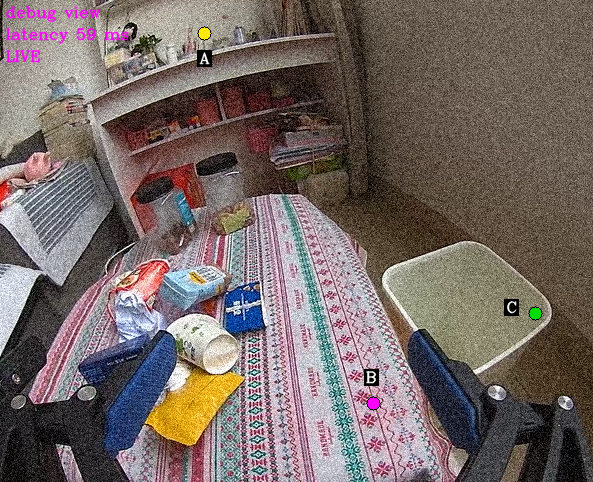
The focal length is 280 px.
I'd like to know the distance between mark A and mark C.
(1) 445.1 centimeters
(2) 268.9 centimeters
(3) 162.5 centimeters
(3)
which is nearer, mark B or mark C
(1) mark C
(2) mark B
(2)
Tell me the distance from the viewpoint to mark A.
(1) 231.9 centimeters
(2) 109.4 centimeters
(2)
